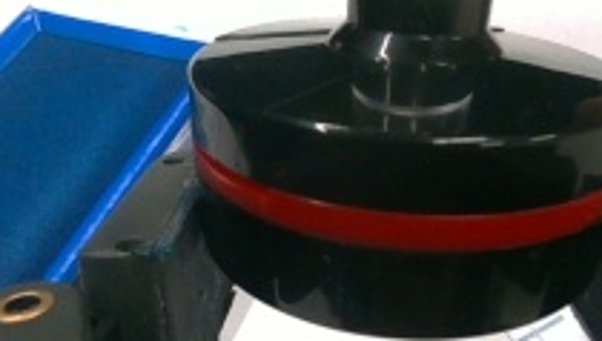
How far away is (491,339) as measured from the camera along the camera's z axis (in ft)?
0.486

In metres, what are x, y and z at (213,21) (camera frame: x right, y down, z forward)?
(-0.032, -0.056, 0.249)

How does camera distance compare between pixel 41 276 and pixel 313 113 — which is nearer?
pixel 313 113

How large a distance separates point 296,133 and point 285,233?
12 mm

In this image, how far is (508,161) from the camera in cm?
6.5

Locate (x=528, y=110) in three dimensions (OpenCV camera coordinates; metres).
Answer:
(0.026, -0.007, 0.070)

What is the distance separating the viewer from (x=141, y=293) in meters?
0.072

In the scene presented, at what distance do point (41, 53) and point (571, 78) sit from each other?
0.637 feet

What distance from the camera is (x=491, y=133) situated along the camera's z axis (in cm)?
6.6

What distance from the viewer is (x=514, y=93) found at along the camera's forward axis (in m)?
0.073

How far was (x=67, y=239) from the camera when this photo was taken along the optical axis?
6.75 inches

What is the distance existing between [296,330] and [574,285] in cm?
9.5

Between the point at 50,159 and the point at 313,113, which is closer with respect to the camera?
the point at 313,113

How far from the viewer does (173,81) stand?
20.7cm

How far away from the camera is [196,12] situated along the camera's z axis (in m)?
0.254

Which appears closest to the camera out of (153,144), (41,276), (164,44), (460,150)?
(460,150)

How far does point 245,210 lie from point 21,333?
0.027 meters

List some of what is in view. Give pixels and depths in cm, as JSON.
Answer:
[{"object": "stamp", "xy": [411, 187], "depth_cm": 6.6}]
